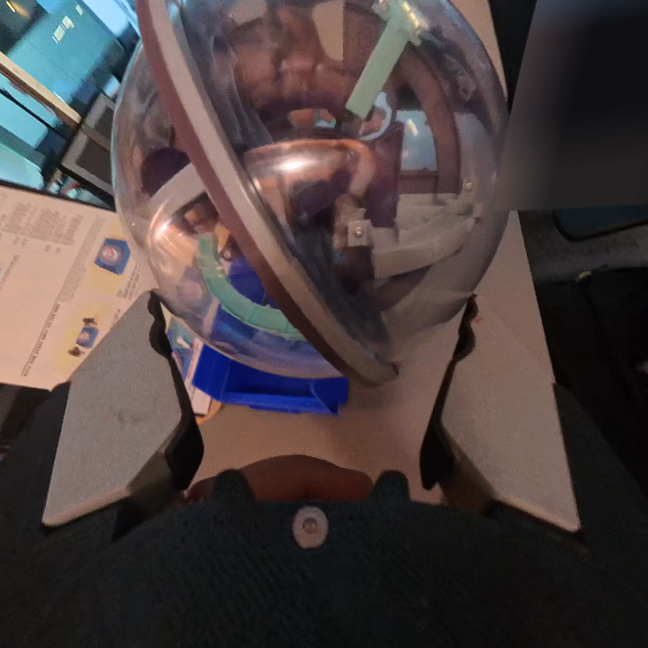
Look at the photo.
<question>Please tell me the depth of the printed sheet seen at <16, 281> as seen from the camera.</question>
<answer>42.0 centimetres.</answer>
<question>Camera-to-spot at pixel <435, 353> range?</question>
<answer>38.5 centimetres.</answer>
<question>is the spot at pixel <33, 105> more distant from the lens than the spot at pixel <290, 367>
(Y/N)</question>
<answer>Y.</answer>
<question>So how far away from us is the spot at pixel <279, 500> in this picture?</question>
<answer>9.4 centimetres.</answer>
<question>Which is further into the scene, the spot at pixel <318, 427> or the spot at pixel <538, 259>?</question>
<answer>The spot at pixel <538, 259>.</answer>
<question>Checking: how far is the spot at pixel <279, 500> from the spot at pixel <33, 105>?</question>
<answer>694.5 centimetres.</answer>
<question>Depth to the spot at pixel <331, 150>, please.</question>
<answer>7.8 centimetres.</answer>
